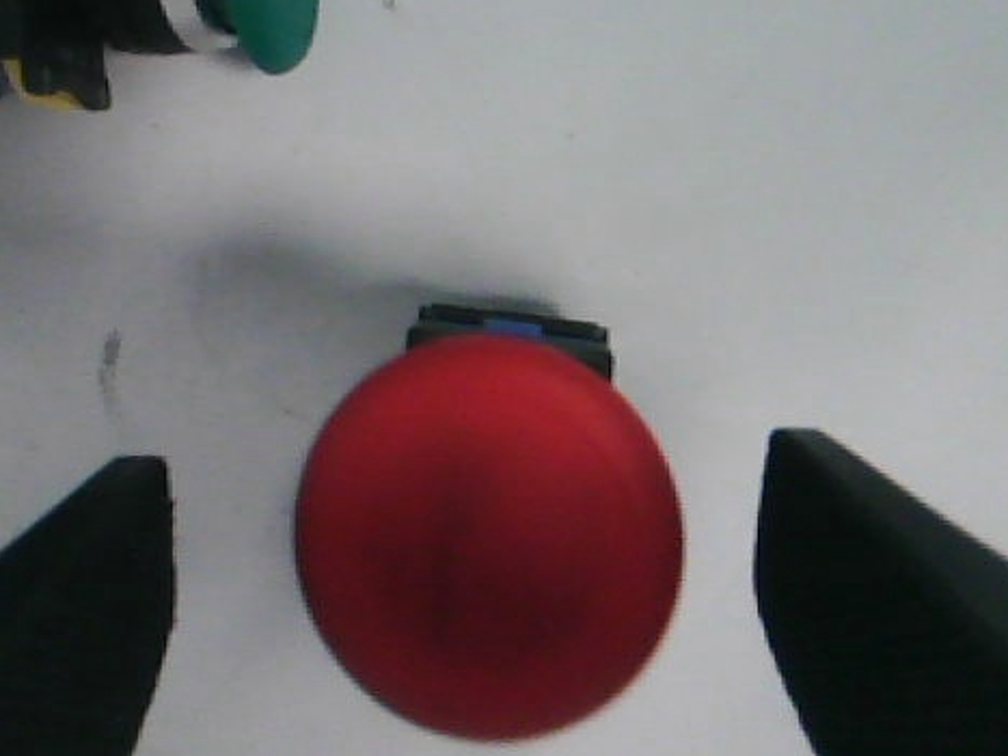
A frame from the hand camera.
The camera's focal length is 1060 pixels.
Quick check: width of the small red button? Roughly is fine.
=> 4 centimetres
